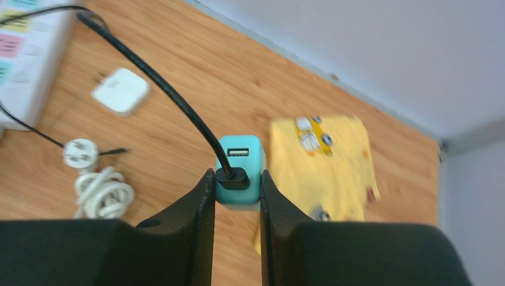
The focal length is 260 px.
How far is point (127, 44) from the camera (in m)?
0.41
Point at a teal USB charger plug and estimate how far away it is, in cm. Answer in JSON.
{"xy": [242, 146], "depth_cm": 14.5}
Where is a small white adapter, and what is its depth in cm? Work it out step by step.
Location: (121, 92)
Endpoints: (107, 107), (136, 75)
Span in the image = √((136 - 107)² + (107 - 75)²) = 43 px
Real span ≈ 6.3 cm
Depth = focal length · real span / span in the image = 260 · 6.3 / 43 = 38.1 cm
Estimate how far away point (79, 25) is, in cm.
39.9
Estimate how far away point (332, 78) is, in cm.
53.5
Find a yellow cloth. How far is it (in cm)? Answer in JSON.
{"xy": [320, 164], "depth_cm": 38.4}
